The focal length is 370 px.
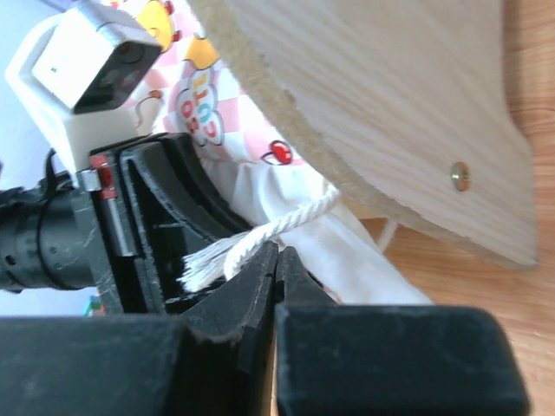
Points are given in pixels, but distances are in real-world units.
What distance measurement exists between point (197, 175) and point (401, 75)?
117 millimetres

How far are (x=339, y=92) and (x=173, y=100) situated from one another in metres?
0.143

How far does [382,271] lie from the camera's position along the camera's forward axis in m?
0.158

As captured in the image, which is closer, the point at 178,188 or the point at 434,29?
the point at 434,29

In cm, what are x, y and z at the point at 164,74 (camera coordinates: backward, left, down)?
(-24.8, 7.5, -8.9)

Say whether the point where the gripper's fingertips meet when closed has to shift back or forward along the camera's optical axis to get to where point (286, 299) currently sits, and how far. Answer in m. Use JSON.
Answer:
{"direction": "back", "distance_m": 0.060}

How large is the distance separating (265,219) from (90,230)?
8.0 centimetres

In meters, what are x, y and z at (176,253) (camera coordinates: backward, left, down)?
(-0.192, 0.051, 0.023)

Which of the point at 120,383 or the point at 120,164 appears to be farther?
the point at 120,164

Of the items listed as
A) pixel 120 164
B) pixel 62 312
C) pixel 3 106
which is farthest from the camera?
pixel 62 312

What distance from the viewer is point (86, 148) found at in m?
0.168

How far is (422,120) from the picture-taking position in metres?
0.130

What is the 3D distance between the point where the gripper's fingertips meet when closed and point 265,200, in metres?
0.038

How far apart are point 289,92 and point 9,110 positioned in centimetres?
85.2

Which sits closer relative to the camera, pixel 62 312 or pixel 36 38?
pixel 36 38

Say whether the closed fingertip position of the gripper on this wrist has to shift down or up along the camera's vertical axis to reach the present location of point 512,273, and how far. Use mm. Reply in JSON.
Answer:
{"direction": "down", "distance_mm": 21}

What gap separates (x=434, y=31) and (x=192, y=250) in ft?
0.483

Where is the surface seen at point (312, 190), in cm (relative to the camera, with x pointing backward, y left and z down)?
(-16.6, -1.6, -0.8)

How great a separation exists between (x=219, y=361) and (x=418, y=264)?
23.2 centimetres

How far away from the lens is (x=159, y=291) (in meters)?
0.184

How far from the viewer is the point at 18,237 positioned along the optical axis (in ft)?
0.621

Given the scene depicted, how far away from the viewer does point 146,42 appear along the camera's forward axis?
0.170 m

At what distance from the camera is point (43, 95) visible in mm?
157

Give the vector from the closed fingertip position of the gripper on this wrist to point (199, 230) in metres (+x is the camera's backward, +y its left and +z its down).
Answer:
(-0.031, 0.038, -0.006)

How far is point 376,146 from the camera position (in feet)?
0.363

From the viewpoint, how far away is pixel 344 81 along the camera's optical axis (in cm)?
10.3

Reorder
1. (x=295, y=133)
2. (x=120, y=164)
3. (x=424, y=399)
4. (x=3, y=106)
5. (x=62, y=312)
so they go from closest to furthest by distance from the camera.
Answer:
(x=424, y=399) → (x=295, y=133) → (x=120, y=164) → (x=3, y=106) → (x=62, y=312)
